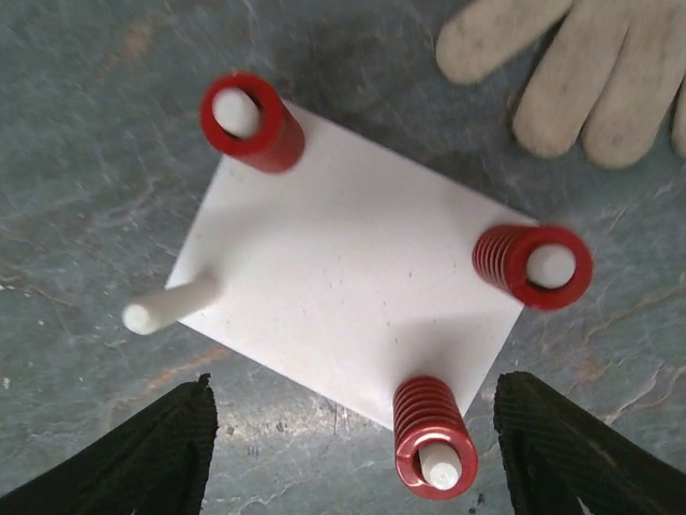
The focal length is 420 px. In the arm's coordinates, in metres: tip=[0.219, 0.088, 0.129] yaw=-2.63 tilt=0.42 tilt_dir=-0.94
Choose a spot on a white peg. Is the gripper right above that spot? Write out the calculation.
White peg: pixel (551, 265)
Spot straight below the gripper: (358, 310)
Error right in the image ~ 0.068 m
Error up in the image ~ 0.027 m
Image right, in the arm's axes = (cos(yaw), sin(yaw)) = (cos(-2.63), sin(-2.63)) = (-0.872, -0.490)
Image up, in the arm's axes = (-sin(yaw), cos(yaw)) = (0.490, -0.872)
Move = error right * image right + error up * image up = 0.068 * (-0.872, -0.490) + 0.027 * (0.490, -0.872) = (-0.046, -0.057) m
Target = tip + move = (0.219, 0.088) + (-0.046, -0.057) = (0.173, 0.031) m
Length of the move = sqrt((-0.046)**2 + (-0.057)**2) = 0.073 m
Lined up (within 0.02 m)? 0.073 >= 0.02, so no
